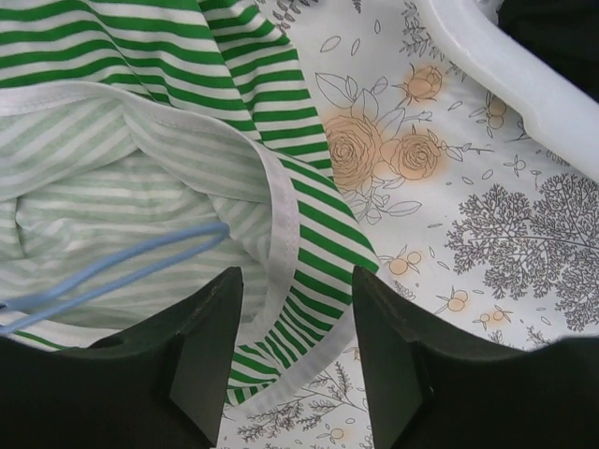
Operator: From the camera, how far is the surface at (224, 190), in cm? Round it.
Robot: 19 centimeters
Operator: From this vantage point, how far off is the surface at (7, 254), in cm? Round it.
Robot: 22 centimeters
Operator: How much distance separates the camera from the surface at (92, 97), in cm? Round it.
Robot: 18 centimeters
Operator: From this vantage point, how far off is the surface at (294, 88), in cm? Round it.
Robot: 18 centimeters
Operator: Of the surface at (544, 159) and the surface at (558, 125), which lies nearer to the camera?
Robot: the surface at (558, 125)
Operator: How far does the camera sit from the surface at (320, 88), in cm? Round it.
Robot: 20 centimeters
